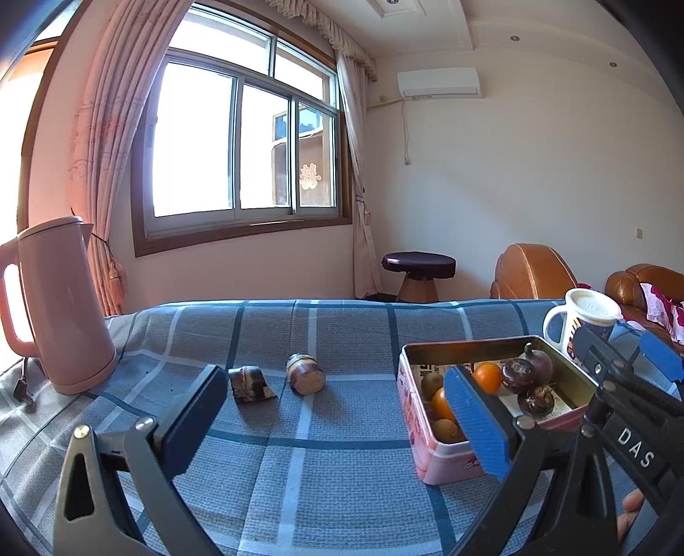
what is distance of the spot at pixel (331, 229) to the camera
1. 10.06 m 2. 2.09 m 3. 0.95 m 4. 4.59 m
2
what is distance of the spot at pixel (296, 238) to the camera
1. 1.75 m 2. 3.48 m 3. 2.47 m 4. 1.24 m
1
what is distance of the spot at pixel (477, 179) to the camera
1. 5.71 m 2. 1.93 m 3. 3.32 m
2
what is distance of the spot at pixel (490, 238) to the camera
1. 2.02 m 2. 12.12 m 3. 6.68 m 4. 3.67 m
1
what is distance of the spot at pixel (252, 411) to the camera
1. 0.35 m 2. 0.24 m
2
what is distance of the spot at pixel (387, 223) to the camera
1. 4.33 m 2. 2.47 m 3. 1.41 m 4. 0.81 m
2
